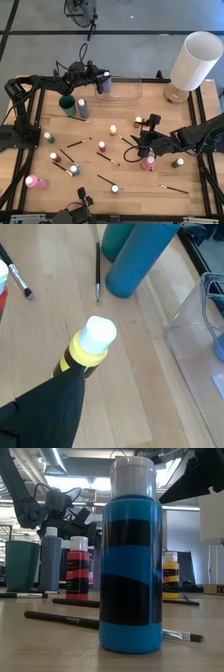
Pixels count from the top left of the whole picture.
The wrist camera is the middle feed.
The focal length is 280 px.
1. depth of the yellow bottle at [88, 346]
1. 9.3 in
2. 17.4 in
1
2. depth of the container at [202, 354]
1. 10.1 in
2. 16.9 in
2
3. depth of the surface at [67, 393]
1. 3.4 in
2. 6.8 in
1
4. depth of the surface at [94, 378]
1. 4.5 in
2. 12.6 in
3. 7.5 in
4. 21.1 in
2
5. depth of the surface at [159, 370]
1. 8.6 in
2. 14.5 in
2
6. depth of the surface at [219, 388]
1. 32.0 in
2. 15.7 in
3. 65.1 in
2
